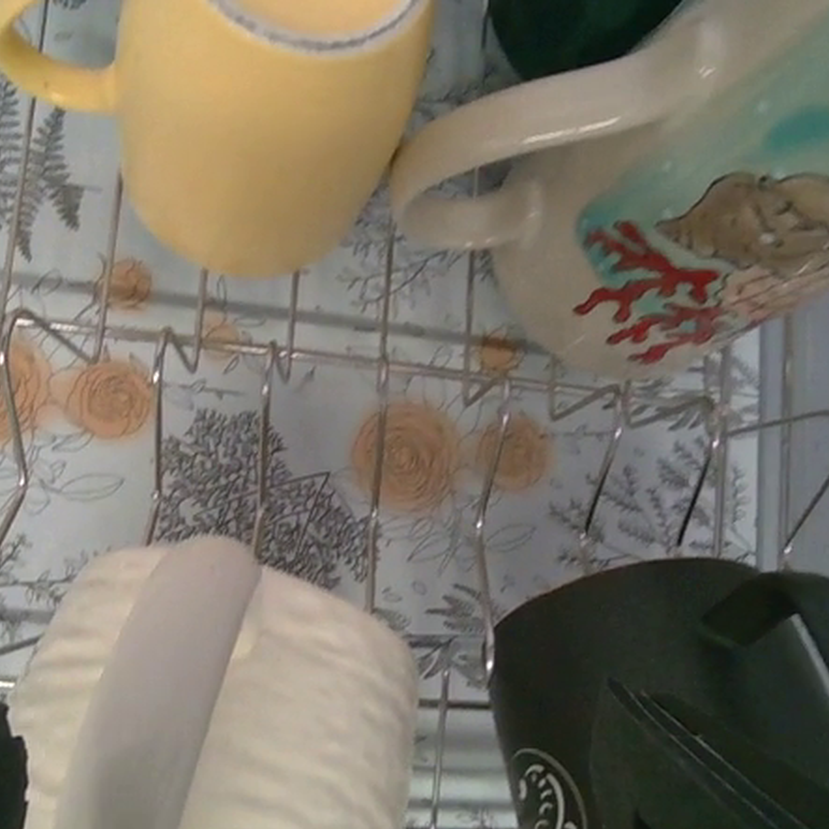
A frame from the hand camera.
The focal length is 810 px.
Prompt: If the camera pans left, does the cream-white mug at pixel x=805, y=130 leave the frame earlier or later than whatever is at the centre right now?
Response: earlier

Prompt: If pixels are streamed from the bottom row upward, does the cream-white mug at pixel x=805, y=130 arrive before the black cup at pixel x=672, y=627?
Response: no

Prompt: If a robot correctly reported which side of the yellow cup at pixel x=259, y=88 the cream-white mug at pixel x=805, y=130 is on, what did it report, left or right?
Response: right

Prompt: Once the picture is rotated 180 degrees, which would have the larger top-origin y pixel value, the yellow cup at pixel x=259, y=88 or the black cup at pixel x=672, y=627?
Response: the yellow cup

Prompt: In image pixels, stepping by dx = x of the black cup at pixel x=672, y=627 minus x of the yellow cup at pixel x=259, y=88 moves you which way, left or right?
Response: right

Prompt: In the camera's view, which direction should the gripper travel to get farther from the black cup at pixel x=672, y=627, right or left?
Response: left

